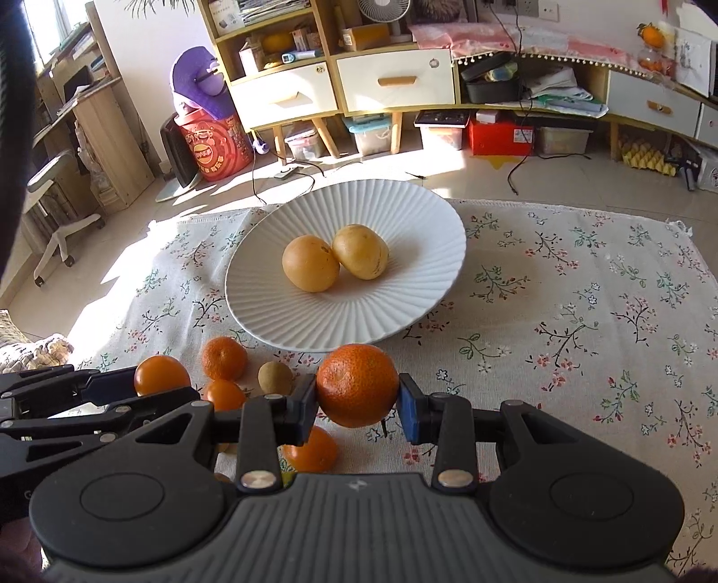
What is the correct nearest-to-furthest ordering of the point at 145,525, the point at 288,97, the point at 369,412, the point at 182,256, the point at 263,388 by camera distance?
the point at 145,525 → the point at 369,412 → the point at 263,388 → the point at 182,256 → the point at 288,97

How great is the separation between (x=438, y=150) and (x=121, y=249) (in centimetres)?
132.0

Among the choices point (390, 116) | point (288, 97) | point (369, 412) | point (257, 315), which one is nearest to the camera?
point (369, 412)

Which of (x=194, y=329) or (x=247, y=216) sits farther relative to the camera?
(x=247, y=216)

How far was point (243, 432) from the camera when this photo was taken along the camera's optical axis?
0.251 ft

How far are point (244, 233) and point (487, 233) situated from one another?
26.4cm

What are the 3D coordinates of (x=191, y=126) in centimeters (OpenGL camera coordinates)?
(-66.1, 71.9, -108.8)

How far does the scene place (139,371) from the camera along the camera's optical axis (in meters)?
0.149

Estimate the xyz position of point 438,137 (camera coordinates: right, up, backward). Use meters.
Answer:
(0.282, 0.573, -1.024)

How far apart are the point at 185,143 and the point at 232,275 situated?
126.9 centimetres

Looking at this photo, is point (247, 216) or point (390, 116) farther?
point (390, 116)

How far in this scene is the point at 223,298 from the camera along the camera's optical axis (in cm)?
30.7

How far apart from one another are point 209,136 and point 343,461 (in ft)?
4.453

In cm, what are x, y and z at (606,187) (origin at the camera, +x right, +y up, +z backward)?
(80.8, 37.8, -80.6)

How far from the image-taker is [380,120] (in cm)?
104.1

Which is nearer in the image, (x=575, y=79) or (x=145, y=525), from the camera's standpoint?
(x=145, y=525)

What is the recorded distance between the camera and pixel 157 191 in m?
1.442

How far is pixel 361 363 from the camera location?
0.127 meters

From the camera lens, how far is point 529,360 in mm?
214

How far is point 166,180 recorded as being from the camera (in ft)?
4.928

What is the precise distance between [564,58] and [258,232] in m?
1.067

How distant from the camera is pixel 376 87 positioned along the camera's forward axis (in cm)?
89.5

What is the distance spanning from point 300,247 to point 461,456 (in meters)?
0.229
